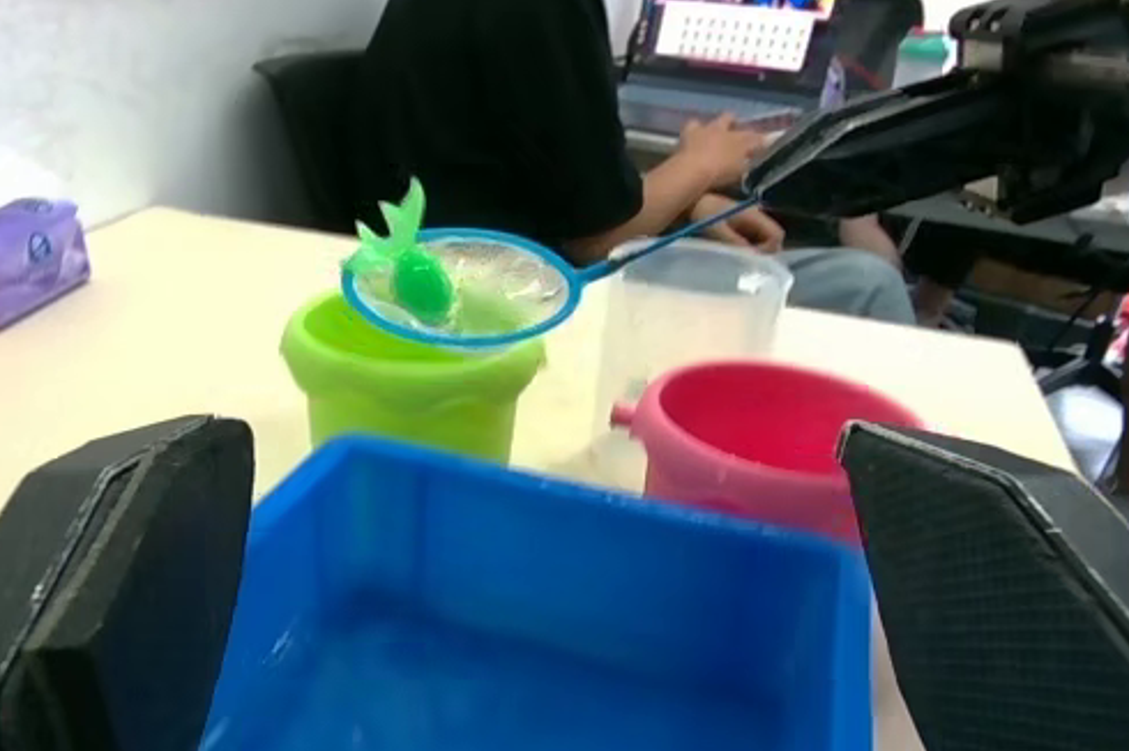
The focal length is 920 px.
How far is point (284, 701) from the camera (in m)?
0.321
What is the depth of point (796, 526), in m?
0.325
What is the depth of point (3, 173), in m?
0.741
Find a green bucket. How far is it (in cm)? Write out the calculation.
Position in the image: (369, 381)
Edge pixels: (287, 360), (514, 412)
Span in pixels = sqrt((514 - 287)^2 + (412 - 360)^2) = 233 px
Physical span ≈ 10.0 cm
Distance from the camera = focal length * physical span / span in pixels = 920 * 10.0 / 233 = 39.5 cm
